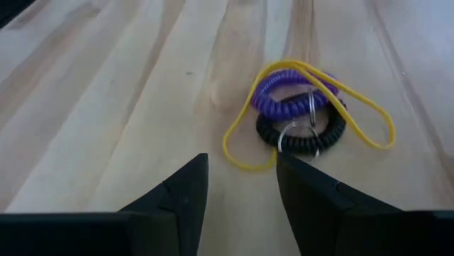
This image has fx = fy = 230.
> How much up or down, in tool terms, separates the jaws' aim from the black coil at pixel 299,145, in inches? Use signs: + is down.
-0.1
> how much do we translate the arm in the plane perpendicular to the gripper's axis to target the purple coil at pixel 279,111
In inches, please. Positive means left and down.
-0.8, -0.8
> Along the gripper's pointing direction, would the purple coil at pixel 279,111 lie beyond a 3 in advance? Yes or no?
no
> tcp to the black coil at pixel 299,145 along the approach axis, how far
In inches, please.
0.8
